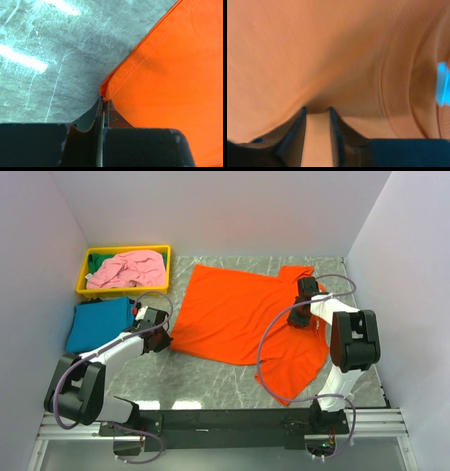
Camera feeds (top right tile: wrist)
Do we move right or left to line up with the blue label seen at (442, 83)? right
